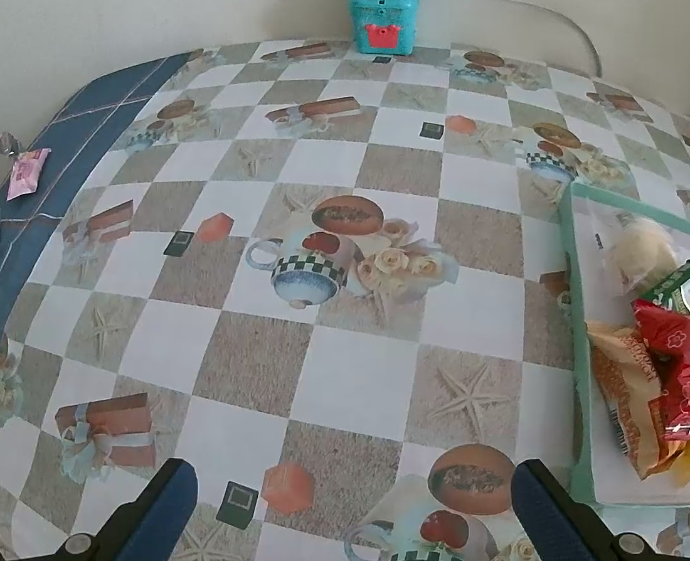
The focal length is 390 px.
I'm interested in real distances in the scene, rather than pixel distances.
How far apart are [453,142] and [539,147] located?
0.288ft

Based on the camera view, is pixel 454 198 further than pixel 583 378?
Yes

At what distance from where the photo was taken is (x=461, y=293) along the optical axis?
24.5 centimetres

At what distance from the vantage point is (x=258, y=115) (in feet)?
1.253

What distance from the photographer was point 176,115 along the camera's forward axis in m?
0.410

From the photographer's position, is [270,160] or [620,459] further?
[270,160]

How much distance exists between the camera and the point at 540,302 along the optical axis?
0.781 ft

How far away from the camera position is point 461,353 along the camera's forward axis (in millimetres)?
223

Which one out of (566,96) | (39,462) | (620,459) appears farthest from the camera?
(566,96)

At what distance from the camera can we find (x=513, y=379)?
211 millimetres

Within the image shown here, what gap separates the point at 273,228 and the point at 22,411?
0.263m

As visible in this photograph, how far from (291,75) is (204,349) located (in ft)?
1.167

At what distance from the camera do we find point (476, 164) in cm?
31.4

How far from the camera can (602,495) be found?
164 mm

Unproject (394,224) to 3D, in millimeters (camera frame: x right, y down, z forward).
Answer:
(36, -41, 281)

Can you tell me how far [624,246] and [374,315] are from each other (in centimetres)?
18.3

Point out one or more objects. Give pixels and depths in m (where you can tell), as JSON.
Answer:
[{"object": "small pink packet", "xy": [27, 172]}, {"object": "bench", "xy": [253, 373], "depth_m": 0.227}]

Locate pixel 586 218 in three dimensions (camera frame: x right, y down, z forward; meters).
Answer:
(0.180, -0.055, 0.249)
